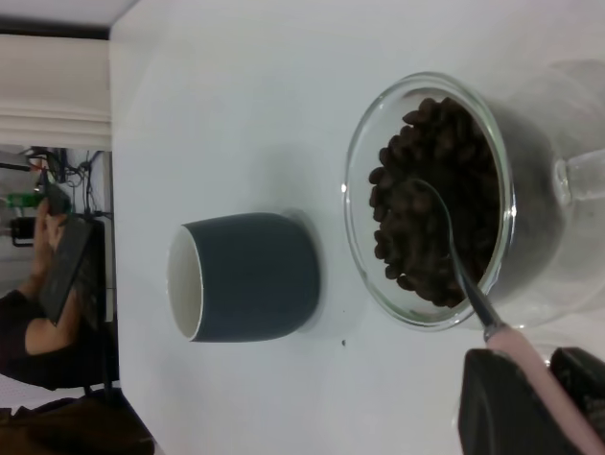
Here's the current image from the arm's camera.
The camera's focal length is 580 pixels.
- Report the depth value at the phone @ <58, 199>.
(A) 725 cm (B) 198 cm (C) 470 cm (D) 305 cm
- (B) 198 cm
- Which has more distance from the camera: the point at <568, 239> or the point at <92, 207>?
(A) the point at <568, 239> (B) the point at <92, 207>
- (B) the point at <92, 207>
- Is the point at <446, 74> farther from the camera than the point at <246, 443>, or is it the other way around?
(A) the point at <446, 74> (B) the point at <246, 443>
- (B) the point at <246, 443>
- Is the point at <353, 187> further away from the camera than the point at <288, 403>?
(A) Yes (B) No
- (B) No
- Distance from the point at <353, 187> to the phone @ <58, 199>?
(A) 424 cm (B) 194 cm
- (B) 194 cm
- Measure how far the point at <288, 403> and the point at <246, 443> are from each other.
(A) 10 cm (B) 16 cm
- (A) 10 cm
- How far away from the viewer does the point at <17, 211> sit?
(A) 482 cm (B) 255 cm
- (B) 255 cm
